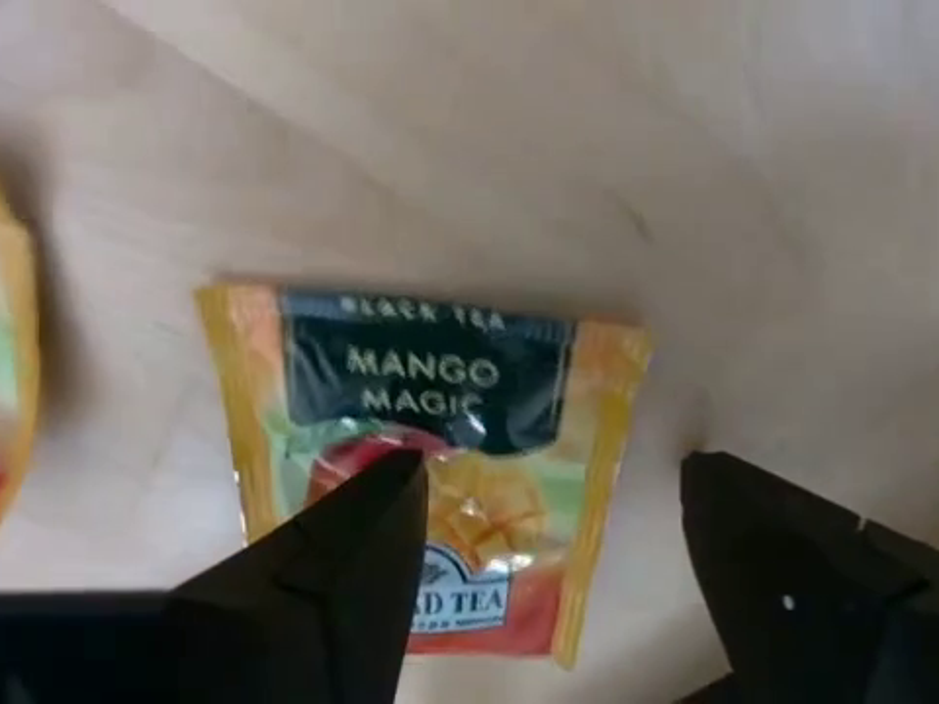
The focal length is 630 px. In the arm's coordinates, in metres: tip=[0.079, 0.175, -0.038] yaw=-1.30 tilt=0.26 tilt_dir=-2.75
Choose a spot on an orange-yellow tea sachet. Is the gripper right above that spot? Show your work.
Orange-yellow tea sachet: pixel (362, 374)
Going straight down, the gripper lands at: (555, 462)
Offset right in the image ≈ -0.031 m
Offset up in the image ≈ 0.020 m
Image right, in the arm's axes = (cos(yaw), sin(yaw)) = (cos(-1.30), sin(-1.30)) = (0.267, -0.964)
Image up, in the arm's axes = (-sin(yaw), cos(yaw)) = (0.964, 0.267)
Move = offset right × image right + offset up × image up = -0.031 × (0.267, -0.964) + 0.020 × (0.964, 0.267) = (0.011, 0.035) m
Target = tip + move = (0.079, 0.175) + (0.011, 0.035) = (0.090, 0.210) m
Length of the move = √(0.011² + 0.035²) = 0.037 m
Lined up (within 0.02 m)? 0.037 ≥ 0.02, so no
